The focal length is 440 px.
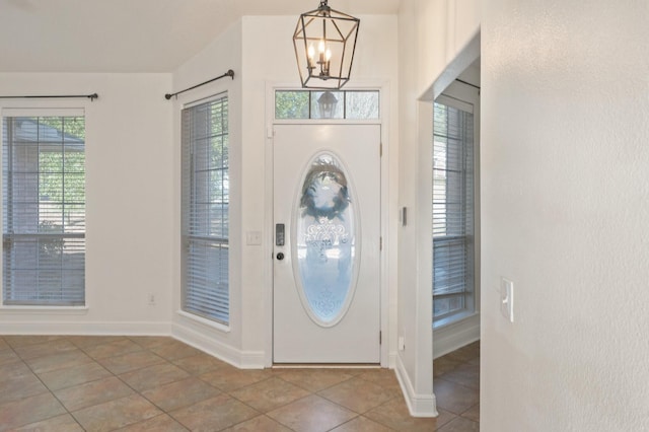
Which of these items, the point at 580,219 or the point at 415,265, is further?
the point at 415,265

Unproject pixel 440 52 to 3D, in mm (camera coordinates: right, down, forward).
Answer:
(563, -794, 2141)

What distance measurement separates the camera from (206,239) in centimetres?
404

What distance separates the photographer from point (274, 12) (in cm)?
339

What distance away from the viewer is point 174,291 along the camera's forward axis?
4.31 m

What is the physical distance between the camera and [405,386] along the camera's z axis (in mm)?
2998

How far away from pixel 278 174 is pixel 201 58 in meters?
1.40

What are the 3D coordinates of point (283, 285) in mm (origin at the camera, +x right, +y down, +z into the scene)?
(-325, 549, 3490)

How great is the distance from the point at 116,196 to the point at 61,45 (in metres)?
1.41

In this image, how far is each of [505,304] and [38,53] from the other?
4.41m

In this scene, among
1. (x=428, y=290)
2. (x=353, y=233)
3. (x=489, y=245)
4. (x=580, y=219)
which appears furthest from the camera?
(x=353, y=233)

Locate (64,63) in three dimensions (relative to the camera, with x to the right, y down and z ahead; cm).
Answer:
(-246, -144, 417)

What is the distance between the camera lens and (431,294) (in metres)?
2.74

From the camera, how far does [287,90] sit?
3.51 meters

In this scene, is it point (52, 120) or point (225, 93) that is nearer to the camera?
point (225, 93)

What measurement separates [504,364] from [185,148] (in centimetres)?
362

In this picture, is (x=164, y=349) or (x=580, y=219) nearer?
(x=580, y=219)

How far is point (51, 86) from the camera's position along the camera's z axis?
4.39m

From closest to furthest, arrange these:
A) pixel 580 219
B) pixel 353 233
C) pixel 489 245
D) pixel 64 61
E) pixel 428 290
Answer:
pixel 580 219, pixel 489 245, pixel 428 290, pixel 353 233, pixel 64 61

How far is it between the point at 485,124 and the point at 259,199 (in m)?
2.24

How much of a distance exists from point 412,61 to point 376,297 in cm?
177

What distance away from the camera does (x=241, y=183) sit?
138 inches

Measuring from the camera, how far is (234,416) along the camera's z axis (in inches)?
106
